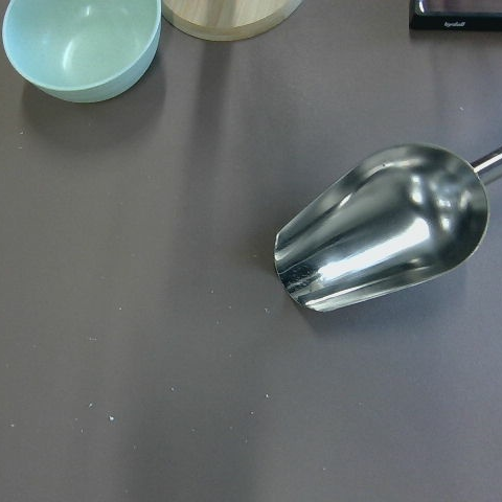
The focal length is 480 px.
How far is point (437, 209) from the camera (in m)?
0.340
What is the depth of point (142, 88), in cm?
43.4
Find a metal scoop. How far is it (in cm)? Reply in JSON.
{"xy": [388, 229], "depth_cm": 34.7}
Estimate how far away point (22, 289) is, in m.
0.404
